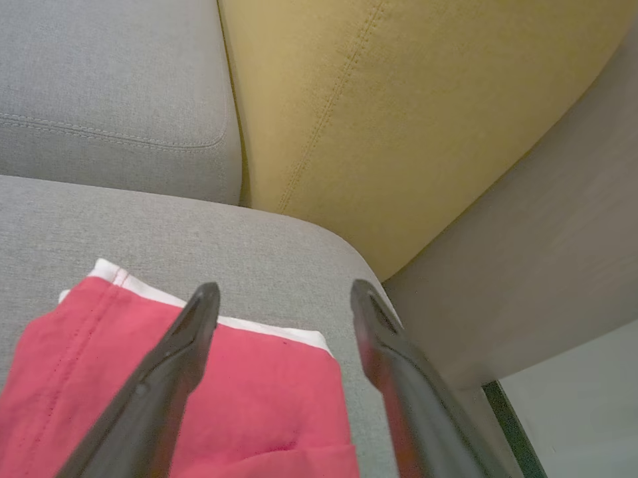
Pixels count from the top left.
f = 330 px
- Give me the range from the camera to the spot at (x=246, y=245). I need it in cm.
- About 27 centimeters.
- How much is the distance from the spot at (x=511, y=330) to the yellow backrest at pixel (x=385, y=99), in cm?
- About 37 centimeters.
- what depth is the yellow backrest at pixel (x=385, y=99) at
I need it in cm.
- About 33 centimeters.
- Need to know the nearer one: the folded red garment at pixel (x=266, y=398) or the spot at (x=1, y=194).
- The folded red garment at pixel (x=266, y=398).
